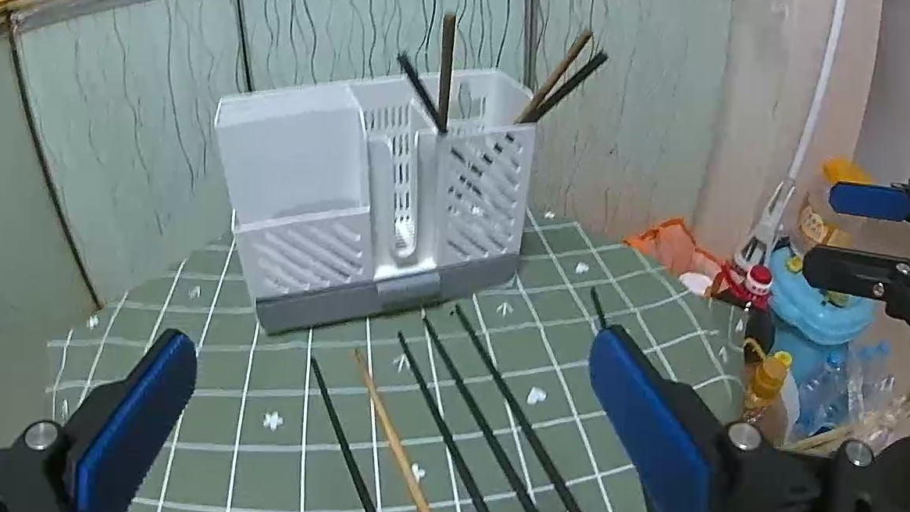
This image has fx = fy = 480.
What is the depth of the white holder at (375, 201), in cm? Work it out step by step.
Actual span: about 23.7 cm
Edges: (233, 219), (532, 169)
Span in pixels = sqrt((532 - 233)^2 + (219 - 169)^2) = 303 px
Depth = focal length * actual span / span in pixels = 480 * 23.7 / 303 = 37.5 cm
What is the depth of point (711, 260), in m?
0.73
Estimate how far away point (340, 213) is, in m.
0.35
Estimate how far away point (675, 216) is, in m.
0.89
